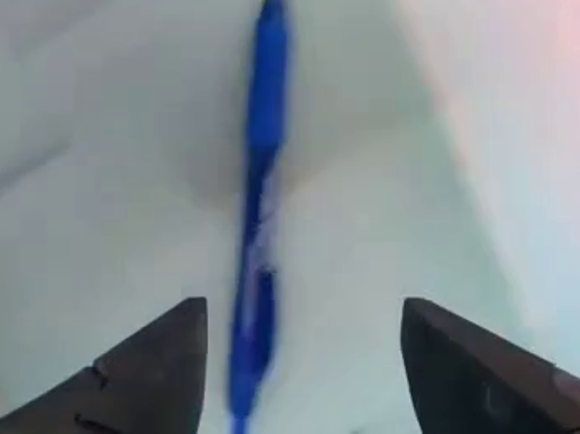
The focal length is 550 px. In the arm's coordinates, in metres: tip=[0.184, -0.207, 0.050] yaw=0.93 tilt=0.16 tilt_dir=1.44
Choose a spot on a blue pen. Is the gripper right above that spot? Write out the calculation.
Blue pen: at (260, 211)
Where the gripper would land: (270, 240)
Offset right in the image ≈ -0.003 m
Offset up in the image ≈ 0.009 m
Image right, in the arm's axes = (cos(yaw), sin(yaw)) = (cos(0.93), sin(0.93)) = (0.598, 0.802)
Image up, in the arm's axes = (-sin(yaw), cos(yaw)) = (-0.802, 0.598)
Move = offset right * image right + offset up * image up = -0.003 * (0.598, 0.802) + 0.009 * (-0.802, 0.598) = (-0.009, 0.003) m
New position = tip + move = (0.184, -0.207) + (-0.009, 0.003) = (0.175, -0.204) m
Distance to move = sqrt((-0.009)^2 + 0.003^2) = 0.009 m
Lined up (within 0.02 m)? 0.009 < 0.02, so yes
